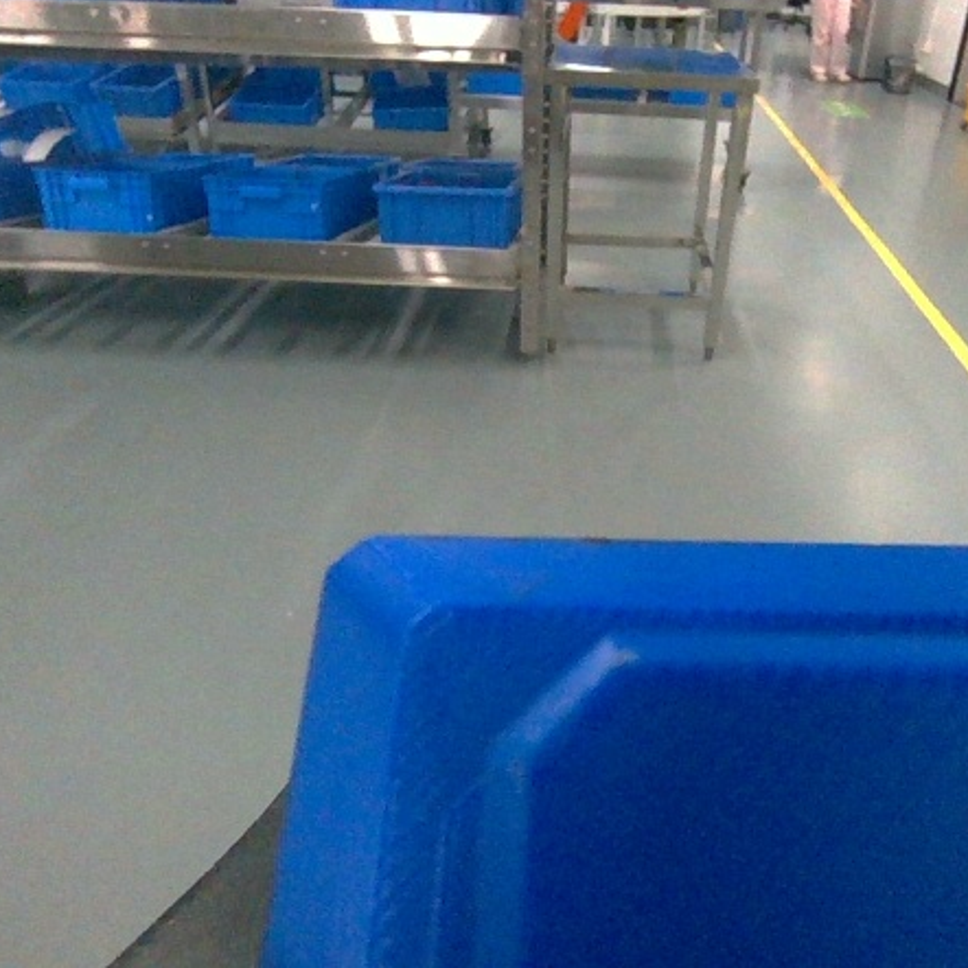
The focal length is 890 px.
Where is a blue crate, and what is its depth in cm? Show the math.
Location: (430, 217)
Edge pixels: (379, 203), (520, 203)
Size in pixels = 520 − 379 = 141 px
Actual size ≈ 35.6 cm
Depth = focal length × actual size / size in pixels = 890 × 35.6 / 141 = 224.7 cm
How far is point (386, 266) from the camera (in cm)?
228.2
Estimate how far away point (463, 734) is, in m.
0.075
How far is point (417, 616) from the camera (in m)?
0.075
